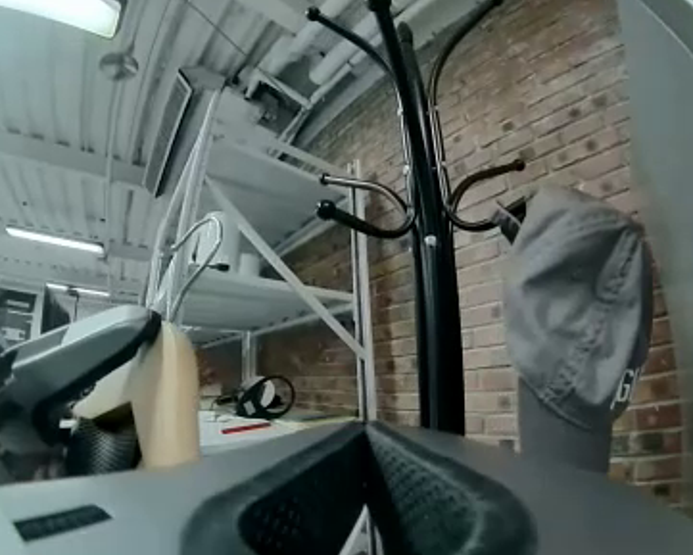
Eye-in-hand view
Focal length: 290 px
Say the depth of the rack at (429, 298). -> 0.320 meters
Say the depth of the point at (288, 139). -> 1.624 meters
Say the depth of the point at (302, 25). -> 1.145 meters
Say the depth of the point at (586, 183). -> 0.578 meters
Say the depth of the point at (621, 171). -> 0.511 meters
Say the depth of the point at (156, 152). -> 1.789 meters
